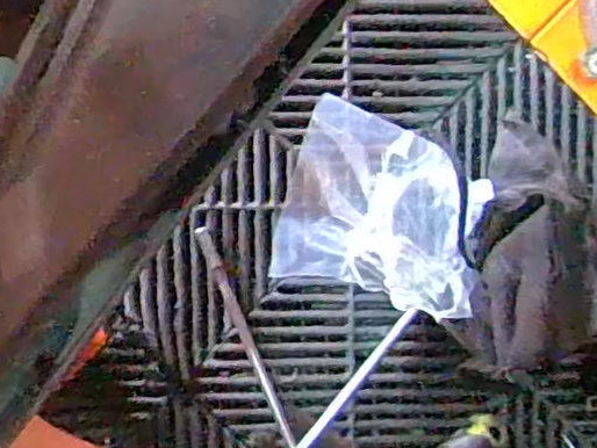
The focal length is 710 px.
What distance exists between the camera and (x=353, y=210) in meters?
0.545

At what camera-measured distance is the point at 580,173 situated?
623mm

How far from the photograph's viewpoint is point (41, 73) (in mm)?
147

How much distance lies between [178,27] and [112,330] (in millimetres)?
451

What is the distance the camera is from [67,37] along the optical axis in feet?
0.496

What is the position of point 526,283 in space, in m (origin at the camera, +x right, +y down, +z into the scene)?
(0.172, 0.045, 0.538)

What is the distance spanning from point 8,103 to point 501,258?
46.4 centimetres

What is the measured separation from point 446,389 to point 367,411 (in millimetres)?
70

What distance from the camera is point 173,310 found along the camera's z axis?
588 millimetres

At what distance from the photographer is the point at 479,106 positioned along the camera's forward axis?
609 mm

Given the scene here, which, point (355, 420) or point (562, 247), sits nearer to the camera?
point (562, 247)

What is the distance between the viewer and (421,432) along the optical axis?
61.2cm

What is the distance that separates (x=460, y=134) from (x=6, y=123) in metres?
0.516

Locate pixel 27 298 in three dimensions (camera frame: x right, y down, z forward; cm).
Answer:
(-5.3, 1.5, 13.9)

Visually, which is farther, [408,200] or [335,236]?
[408,200]

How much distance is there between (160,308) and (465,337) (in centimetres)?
24.8

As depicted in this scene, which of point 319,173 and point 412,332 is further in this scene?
point 412,332

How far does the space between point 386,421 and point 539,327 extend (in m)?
0.162

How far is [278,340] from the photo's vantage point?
23.73 inches

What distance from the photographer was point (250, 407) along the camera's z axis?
59.5cm

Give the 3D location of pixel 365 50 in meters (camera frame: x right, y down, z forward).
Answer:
(0.056, -0.145, 0.605)
